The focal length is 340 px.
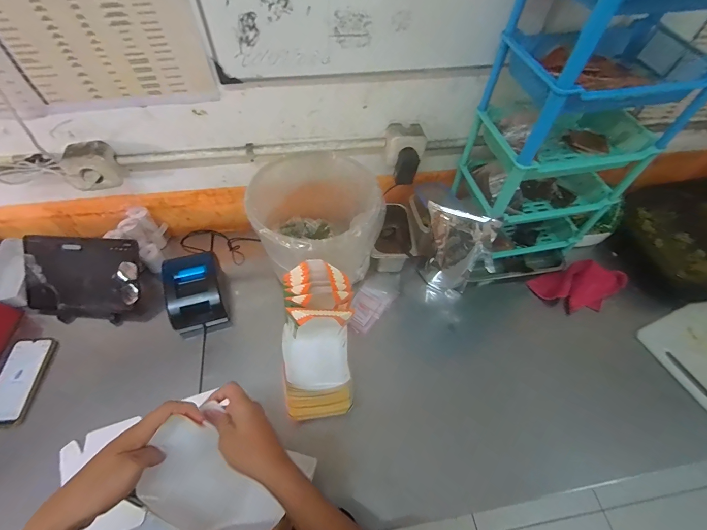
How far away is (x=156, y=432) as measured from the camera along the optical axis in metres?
0.412

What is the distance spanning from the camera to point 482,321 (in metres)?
1.051

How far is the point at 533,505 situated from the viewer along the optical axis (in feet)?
5.287

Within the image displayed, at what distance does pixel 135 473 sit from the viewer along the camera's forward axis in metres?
0.370

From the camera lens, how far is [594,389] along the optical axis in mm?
823

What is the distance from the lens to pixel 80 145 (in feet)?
2.160

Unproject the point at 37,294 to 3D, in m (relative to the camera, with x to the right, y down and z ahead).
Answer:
(-0.720, 0.067, 0.777)

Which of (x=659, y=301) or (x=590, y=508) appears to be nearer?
(x=659, y=301)

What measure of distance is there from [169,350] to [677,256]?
48.94 inches

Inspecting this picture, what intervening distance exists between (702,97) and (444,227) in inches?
17.79

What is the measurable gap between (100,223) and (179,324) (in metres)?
0.343

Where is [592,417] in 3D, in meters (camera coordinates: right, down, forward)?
(0.564, 0.358, 0.804)

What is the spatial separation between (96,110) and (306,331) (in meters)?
0.561

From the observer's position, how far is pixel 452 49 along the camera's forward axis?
61.5cm

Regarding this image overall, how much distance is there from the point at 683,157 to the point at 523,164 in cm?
79.6

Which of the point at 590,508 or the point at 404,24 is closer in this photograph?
the point at 404,24

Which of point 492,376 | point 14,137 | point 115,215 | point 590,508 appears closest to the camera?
point 14,137

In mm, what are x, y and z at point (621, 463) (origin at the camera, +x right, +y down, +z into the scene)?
(557, 412, 707)

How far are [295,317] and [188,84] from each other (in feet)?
1.496

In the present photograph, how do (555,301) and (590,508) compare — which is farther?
(590,508)

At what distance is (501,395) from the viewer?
982 millimetres

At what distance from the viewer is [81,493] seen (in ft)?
1.130

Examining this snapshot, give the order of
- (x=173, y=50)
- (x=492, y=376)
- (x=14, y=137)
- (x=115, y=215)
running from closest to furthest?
(x=173, y=50), (x=14, y=137), (x=115, y=215), (x=492, y=376)
